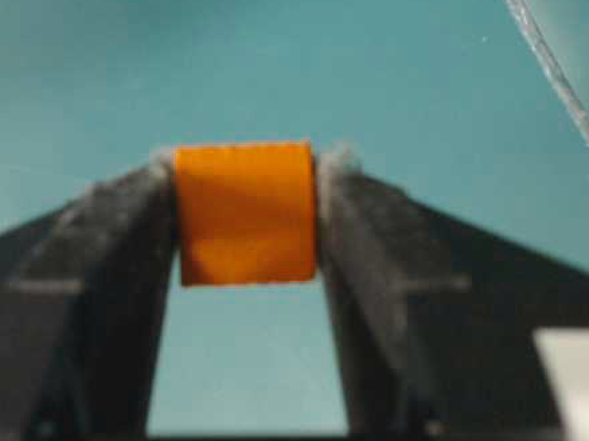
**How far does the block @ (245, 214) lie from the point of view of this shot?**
14.2 cm.

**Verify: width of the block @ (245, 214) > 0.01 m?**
yes

